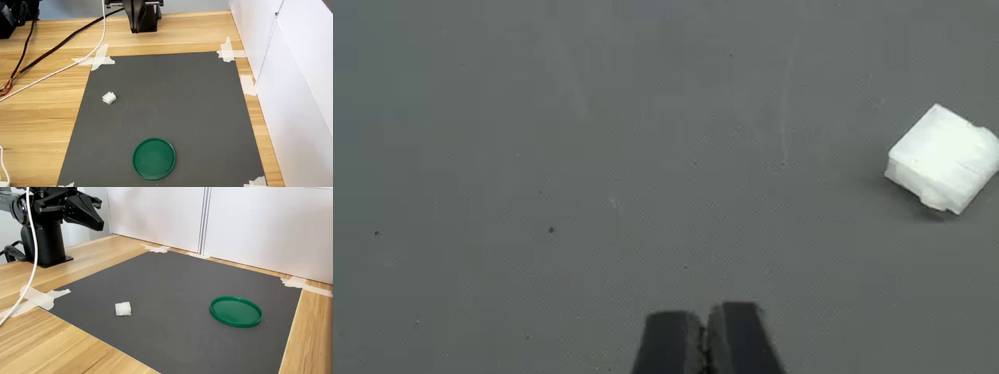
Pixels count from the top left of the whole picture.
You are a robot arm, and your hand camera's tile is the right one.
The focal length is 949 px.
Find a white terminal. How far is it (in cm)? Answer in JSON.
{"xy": [947, 160], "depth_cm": 27.4}
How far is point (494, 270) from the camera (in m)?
0.266
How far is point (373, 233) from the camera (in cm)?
27.5
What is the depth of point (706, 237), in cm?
27.2
